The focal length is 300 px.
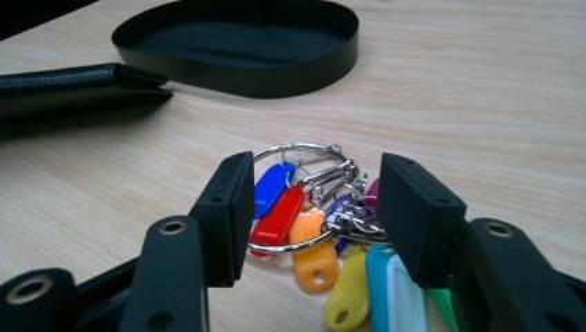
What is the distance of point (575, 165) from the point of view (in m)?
0.176

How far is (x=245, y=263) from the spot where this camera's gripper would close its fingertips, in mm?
71

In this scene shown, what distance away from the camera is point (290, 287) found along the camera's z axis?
5.73 inches

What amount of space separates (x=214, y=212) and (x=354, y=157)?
145 mm

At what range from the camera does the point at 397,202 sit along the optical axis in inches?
3.49

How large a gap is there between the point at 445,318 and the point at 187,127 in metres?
0.217

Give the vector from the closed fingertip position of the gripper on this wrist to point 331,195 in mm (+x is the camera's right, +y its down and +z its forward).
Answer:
(14, 11, 63)

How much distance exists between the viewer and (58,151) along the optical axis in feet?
0.812

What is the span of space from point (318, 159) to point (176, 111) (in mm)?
145

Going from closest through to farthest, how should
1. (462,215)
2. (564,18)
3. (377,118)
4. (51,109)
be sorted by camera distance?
(462,215) → (377,118) → (51,109) → (564,18)

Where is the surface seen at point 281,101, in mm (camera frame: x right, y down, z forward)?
(-10, -55, 258)

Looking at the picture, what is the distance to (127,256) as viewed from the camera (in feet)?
0.552

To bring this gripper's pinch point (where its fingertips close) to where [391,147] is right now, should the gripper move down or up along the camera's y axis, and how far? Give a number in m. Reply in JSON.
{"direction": "up", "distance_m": 0.019}

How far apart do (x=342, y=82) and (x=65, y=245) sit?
23.6cm

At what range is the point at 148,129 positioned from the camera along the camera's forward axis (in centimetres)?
25.4

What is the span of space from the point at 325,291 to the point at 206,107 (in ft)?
0.626

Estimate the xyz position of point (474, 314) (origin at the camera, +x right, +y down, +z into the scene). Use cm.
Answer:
(3.8, 3.1, 6.2)

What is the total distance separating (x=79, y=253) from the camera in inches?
6.83

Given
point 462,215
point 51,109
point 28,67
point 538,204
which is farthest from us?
point 28,67

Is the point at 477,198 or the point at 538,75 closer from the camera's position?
the point at 477,198

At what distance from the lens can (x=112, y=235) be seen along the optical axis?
0.179 meters

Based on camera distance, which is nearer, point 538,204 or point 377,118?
point 538,204

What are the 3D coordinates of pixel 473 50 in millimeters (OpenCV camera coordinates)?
(171, -109, 282)

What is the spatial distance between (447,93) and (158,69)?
10.77 inches

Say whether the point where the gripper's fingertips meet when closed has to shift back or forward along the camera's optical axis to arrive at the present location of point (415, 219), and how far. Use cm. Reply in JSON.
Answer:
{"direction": "back", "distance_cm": 3.4}

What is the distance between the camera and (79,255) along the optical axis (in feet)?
0.567

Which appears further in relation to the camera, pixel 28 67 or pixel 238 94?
pixel 28 67
